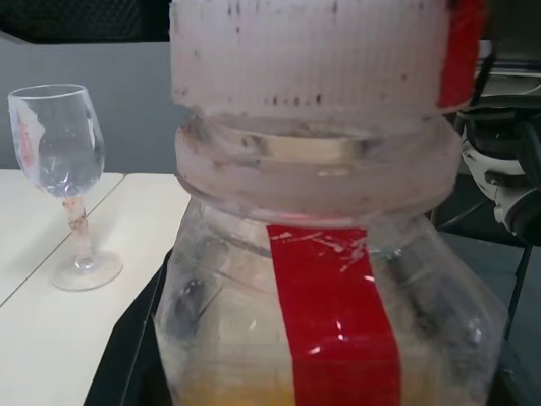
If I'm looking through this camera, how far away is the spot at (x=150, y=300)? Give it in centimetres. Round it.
Approx. 7 centimetres
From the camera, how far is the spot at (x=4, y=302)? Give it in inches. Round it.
Approx. 14 inches
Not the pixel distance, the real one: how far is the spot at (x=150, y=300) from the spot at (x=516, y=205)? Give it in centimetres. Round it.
Approx. 27 centimetres
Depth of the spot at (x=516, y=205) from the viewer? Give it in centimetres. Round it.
Approx. 27 centimetres
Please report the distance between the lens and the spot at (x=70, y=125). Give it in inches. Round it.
Approx. 13 inches
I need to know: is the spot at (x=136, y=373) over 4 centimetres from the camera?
Yes
